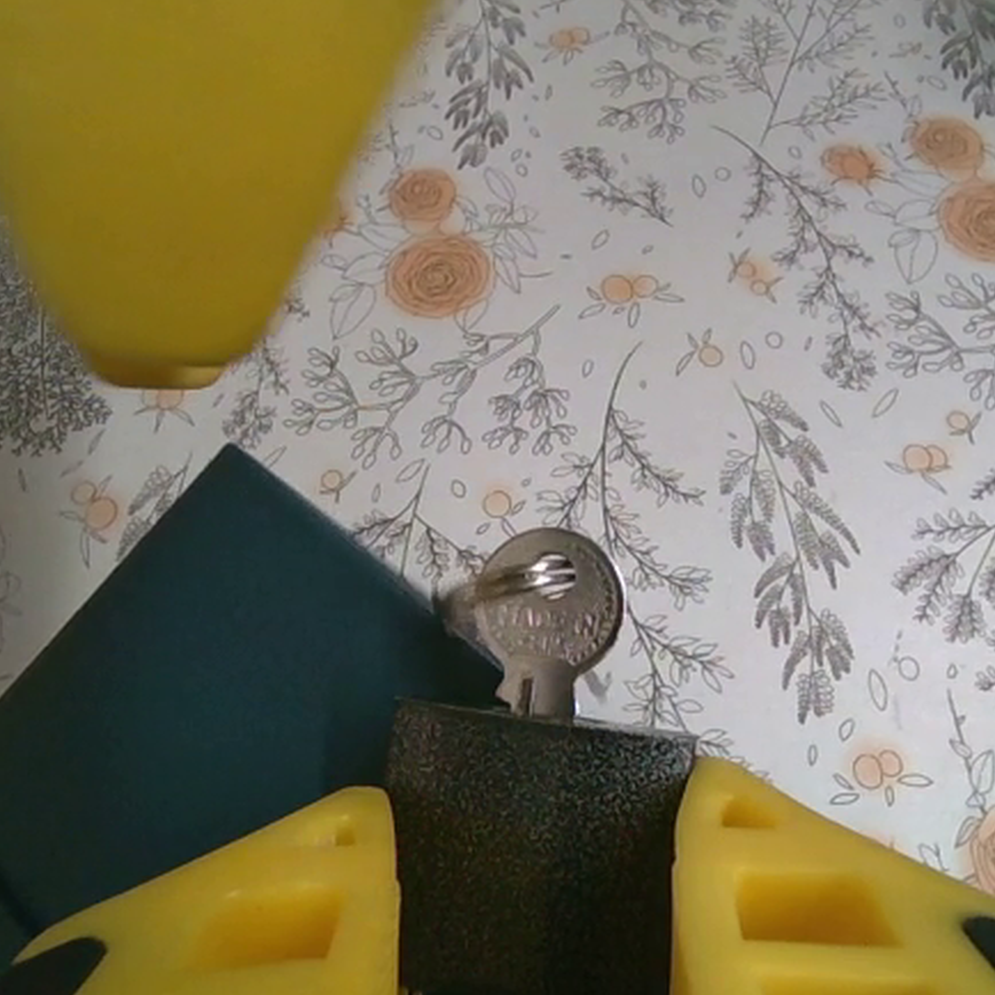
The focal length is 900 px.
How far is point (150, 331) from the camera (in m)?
0.066
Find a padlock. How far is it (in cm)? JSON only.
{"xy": [539, 833], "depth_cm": 8.4}
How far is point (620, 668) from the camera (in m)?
0.255
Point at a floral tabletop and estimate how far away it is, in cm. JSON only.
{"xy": [872, 409], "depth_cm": 28.8}
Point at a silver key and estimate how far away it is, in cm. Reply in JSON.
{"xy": [546, 615], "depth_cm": 9.6}
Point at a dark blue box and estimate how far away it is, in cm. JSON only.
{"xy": [161, 704], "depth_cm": 11.4}
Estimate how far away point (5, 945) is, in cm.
10.6
